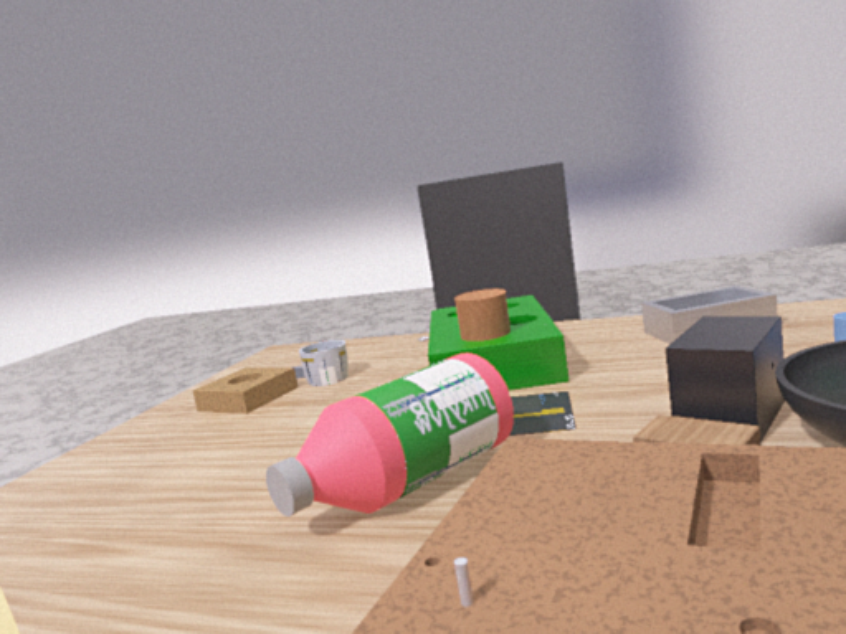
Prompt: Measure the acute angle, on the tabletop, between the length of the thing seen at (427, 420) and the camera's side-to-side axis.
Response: 41 deg

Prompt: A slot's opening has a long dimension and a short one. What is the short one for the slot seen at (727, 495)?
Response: 28 mm

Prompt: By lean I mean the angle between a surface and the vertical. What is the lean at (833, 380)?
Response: 41 deg

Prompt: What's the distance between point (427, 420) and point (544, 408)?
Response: 161 mm

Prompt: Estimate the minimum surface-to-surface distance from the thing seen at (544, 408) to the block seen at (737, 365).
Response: 68 mm

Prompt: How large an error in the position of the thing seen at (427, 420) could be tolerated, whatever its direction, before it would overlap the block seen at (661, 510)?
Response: 17 mm

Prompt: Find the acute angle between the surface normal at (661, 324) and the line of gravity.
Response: 90 deg

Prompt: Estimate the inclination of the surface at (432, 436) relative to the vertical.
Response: 10 deg

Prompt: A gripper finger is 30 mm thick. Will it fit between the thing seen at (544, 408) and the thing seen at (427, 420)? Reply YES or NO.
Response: NO

